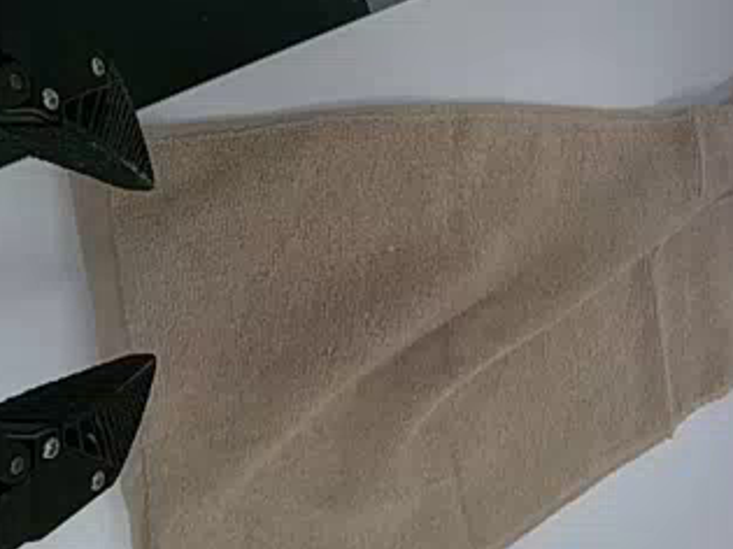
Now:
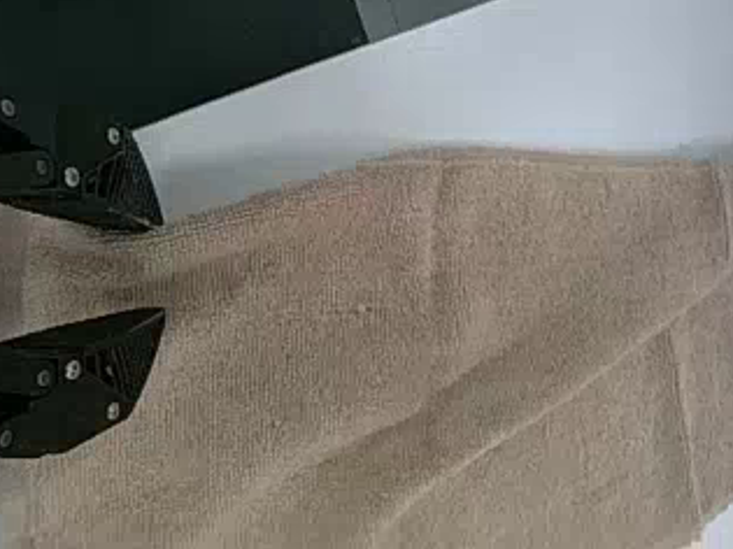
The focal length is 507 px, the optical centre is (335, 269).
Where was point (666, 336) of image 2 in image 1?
[646, 264]
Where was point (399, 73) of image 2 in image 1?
[419, 27]
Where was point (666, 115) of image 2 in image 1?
[650, 61]
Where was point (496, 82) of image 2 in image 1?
[503, 34]
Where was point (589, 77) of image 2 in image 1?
[583, 28]
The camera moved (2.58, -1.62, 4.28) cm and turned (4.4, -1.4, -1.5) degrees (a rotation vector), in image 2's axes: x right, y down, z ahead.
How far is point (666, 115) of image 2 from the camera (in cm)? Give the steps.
Same point in image 1: (650, 61)
Lens distortion: small
Corrected for the turn = (650, 61) rotated by (-4.4, 1.4, 1.5) degrees = (663, 111)
Shift in y = 111 − 115 = -4 px, too small to triangulate
Depth ≈ 30.5 cm
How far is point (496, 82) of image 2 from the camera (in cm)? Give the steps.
Same point in image 1: (503, 34)
Lens distortion: small
Corrected for the turn = (503, 34) rotated by (-4.4, 1.4, 1.5) degrees = (517, 82)
Shift in x = 517 − 496 = 21 px
Pixels from centre = 517 − 335 = 182 px
Depth = (focal length × move right − pixels from centre × move ahead) / shift = (507 × 2.58 − 182 × 4.28) / 21 = (1308.06 − 778.96) / 21 = 529.1 / 21 = 25.2 cm
